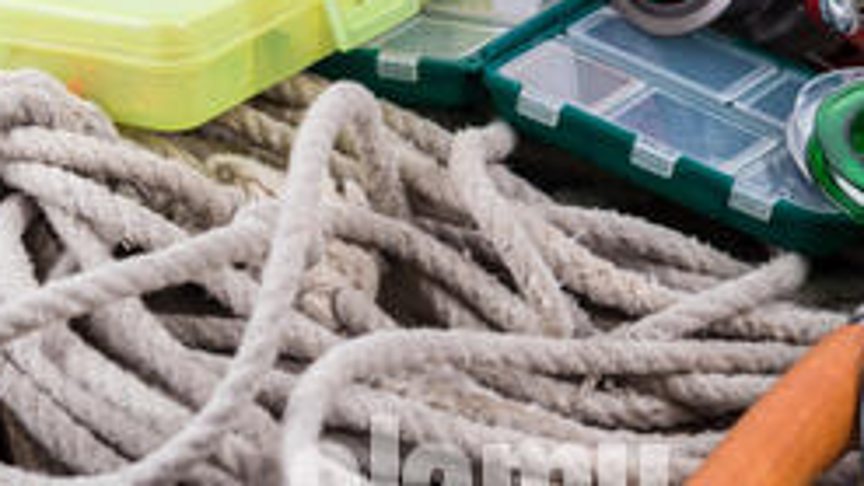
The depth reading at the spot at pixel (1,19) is 31 in.
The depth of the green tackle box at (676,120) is 31 in.
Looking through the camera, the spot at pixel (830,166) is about 30 in away.
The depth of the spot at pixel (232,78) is 31 in.
